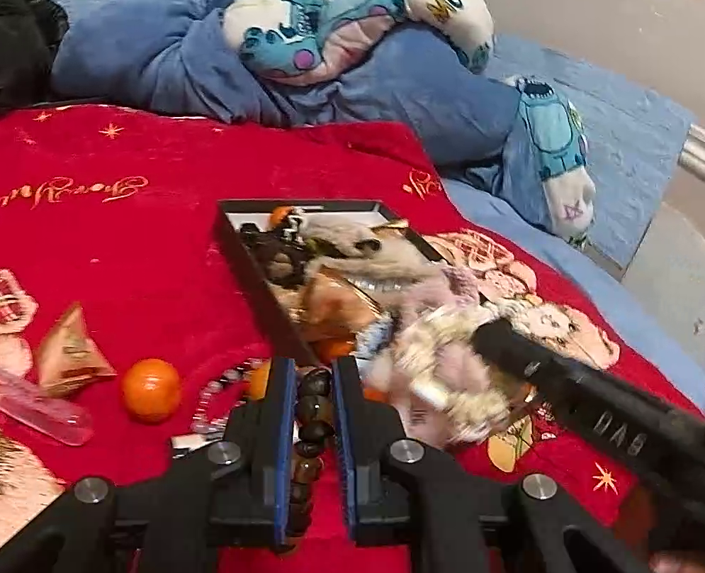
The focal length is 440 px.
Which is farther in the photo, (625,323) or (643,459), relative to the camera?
(625,323)

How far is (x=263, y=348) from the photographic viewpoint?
339 mm

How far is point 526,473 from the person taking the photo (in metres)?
0.302

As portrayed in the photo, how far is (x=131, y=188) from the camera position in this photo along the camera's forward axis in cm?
46.3

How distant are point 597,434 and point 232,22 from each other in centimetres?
81.8

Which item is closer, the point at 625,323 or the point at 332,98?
the point at 625,323

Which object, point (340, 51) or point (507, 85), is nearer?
point (340, 51)

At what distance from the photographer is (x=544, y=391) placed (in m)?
0.155

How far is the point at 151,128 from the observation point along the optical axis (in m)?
0.576

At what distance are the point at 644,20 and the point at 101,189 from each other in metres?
1.150

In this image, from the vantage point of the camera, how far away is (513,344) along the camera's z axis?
196mm

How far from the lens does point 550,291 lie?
53.5 centimetres

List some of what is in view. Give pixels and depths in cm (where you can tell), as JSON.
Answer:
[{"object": "black tray", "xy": [258, 279], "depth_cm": 34.7}, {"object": "red blanket", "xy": [95, 221], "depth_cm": 38.4}, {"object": "blue plush toy", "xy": [350, 15], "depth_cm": 69.5}, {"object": "gold pyramid packet", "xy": [70, 352], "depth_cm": 21.9}, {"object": "blue duvet", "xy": [181, 50], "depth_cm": 65.6}, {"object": "brown bead bracelet", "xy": [314, 435]}]

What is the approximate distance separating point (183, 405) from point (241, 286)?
0.144 metres

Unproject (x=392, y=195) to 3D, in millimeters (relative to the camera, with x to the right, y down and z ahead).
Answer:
(62, -137, 650)

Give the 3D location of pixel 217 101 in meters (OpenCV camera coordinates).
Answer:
(-0.236, -0.326, 0.693)

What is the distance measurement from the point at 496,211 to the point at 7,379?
0.772 m

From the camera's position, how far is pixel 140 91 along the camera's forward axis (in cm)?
65.9
